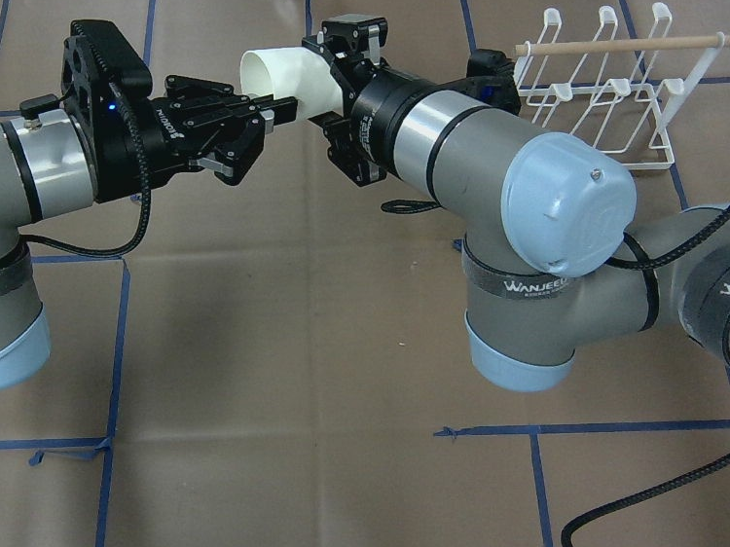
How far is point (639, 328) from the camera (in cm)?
47.3
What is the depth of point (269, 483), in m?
0.77
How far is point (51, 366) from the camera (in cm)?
83.6
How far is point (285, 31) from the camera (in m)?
1.04
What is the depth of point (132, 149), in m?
0.49
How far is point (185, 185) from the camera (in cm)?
94.0
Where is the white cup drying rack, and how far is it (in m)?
(654, 118), 0.926 m
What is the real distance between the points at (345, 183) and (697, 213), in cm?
49.4
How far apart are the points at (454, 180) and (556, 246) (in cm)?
8.2
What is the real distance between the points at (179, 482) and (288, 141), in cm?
47.1
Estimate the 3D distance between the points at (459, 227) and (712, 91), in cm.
41.9
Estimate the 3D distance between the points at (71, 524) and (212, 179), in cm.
46.4
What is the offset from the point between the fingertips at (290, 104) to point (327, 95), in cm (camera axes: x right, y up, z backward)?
3.2, 0.8, -0.3
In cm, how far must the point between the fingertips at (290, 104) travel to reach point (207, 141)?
9.8
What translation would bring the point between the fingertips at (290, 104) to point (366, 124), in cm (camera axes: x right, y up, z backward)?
5.8, -3.2, 7.8
